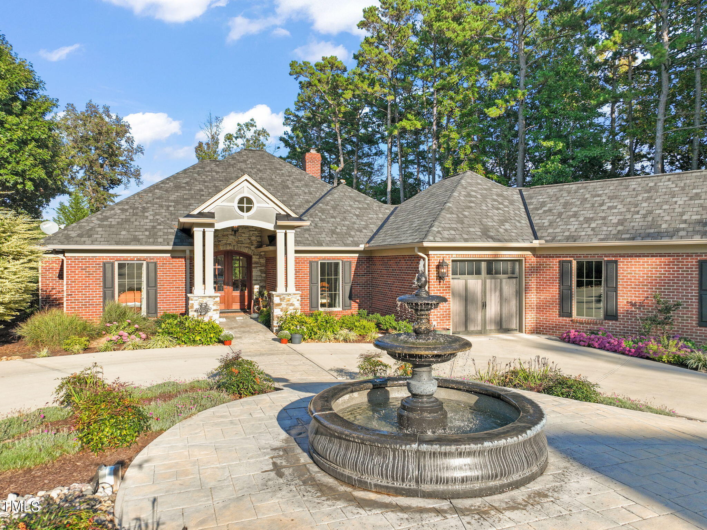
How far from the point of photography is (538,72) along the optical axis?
25328 millimetres

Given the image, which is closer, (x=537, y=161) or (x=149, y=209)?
(x=149, y=209)

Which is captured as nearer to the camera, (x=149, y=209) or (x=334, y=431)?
(x=334, y=431)

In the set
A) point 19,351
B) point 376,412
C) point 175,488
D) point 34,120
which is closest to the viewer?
point 175,488

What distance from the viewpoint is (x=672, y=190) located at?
12906 mm

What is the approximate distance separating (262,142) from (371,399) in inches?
1550

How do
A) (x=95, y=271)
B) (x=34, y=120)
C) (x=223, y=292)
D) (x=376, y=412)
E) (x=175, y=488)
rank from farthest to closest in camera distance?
(x=34, y=120)
(x=223, y=292)
(x=95, y=271)
(x=376, y=412)
(x=175, y=488)

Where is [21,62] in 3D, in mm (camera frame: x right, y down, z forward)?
(-17024, -10378, 22344)

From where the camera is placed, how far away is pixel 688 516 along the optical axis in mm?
3795

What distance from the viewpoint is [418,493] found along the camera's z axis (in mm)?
4164

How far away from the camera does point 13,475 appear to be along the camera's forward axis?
185 inches

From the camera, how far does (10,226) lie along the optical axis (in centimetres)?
1152

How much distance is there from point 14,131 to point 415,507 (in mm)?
25912

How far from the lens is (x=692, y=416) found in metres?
6.79

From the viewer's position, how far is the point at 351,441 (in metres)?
4.40

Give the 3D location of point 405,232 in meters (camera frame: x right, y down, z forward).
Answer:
(1.77, -1.12, 14.96)

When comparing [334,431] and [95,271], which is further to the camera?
[95,271]

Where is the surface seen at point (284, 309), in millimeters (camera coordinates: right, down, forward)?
(-2244, 1434, 14180)

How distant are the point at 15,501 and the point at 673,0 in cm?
3136

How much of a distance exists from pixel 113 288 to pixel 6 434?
9.58 meters

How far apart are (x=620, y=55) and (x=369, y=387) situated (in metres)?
28.4

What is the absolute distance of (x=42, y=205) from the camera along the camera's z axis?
28328mm

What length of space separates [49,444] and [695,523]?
681 centimetres
